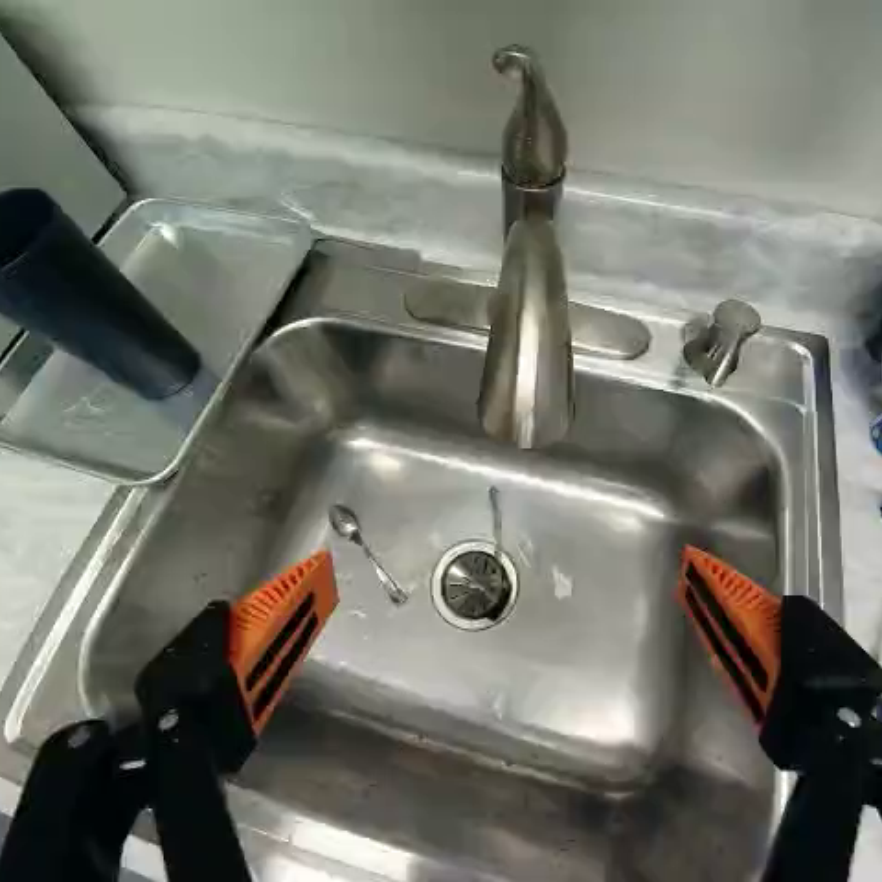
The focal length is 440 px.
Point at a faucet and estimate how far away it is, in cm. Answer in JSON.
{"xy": [526, 386], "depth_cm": 20.9}
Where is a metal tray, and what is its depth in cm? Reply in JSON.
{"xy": [215, 267], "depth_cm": 49.7}
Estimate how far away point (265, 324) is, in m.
0.441
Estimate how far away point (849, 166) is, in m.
0.363
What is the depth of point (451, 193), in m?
0.444
